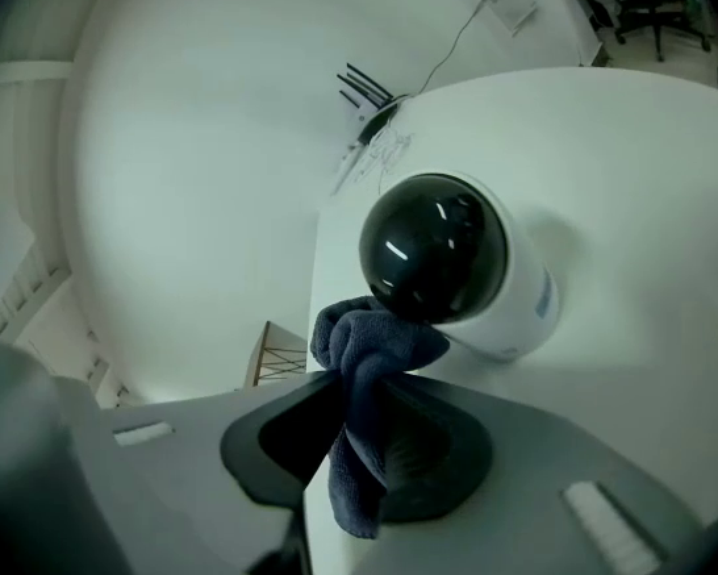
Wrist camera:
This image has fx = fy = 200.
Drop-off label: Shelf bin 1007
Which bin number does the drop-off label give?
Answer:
Bin 1007
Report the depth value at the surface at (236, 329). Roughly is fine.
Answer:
1.42 metres
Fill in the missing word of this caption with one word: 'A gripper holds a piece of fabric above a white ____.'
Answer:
Table
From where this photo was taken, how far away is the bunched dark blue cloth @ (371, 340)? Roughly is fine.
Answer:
0.10 metres
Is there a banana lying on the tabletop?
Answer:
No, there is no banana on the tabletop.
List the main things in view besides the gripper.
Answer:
Blue cloth, white cylinder with glossy black dome, table, office chair base
